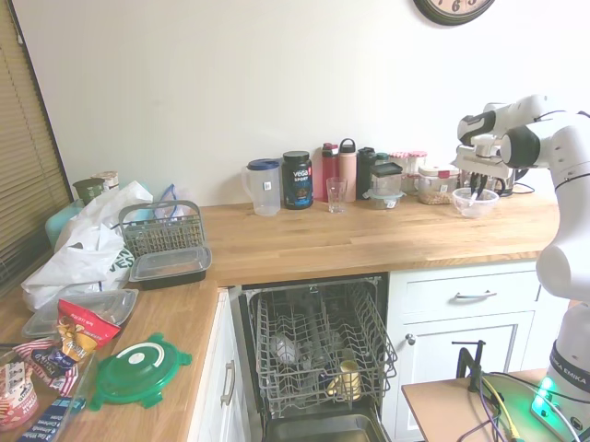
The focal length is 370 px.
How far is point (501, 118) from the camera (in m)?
1.011
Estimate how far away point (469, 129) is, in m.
1.162
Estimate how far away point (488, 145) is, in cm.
121.1
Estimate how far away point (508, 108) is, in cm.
100.1
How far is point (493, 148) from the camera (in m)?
1.277
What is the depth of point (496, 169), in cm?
131.5
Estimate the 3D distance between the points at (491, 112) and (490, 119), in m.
0.020
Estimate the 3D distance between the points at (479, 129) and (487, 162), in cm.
28.2
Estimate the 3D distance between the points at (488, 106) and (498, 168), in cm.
22.5
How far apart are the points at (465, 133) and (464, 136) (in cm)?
1.2
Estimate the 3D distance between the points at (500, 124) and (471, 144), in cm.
20.0
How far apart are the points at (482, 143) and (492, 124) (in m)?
0.184
